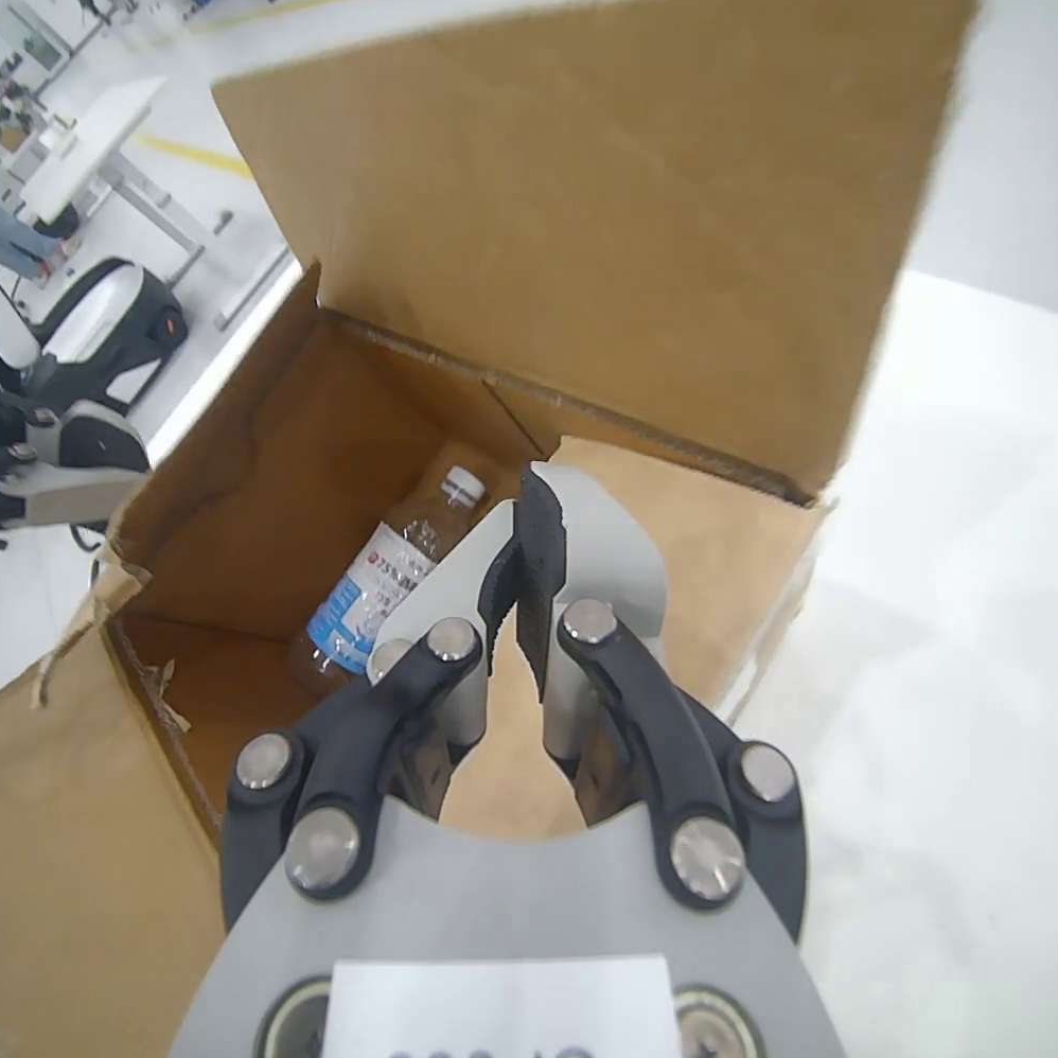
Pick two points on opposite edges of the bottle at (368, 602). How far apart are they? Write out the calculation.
True size ≈ 18.4 cm
Opposite edges: (306, 686), (466, 471)
Size in pixels = sqrt((466 - 306)^2 + (686 - 471)^2) = 268 px
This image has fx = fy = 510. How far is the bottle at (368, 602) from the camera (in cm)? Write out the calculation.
Distance = focal length * true size / size in pixels = 510 * 18.4 / 268 = 35.0 cm
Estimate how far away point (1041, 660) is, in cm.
22.6
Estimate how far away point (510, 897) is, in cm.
5.4
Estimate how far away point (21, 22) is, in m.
3.991
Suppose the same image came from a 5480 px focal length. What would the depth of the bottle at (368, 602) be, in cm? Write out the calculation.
Distance = focal length * true size / size in pixels = 5480 * 18.4 / 268 = 376.2 cm
